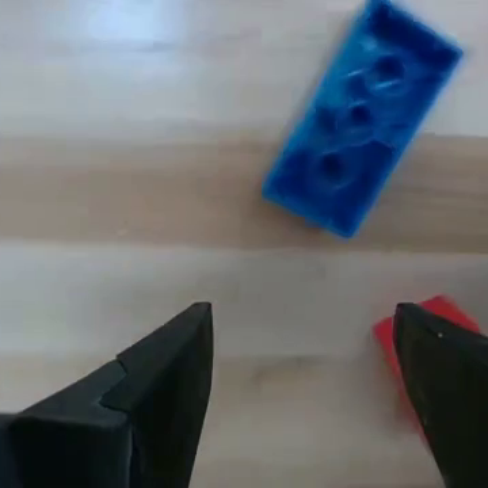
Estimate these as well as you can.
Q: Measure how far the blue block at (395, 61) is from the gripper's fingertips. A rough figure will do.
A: 3 in
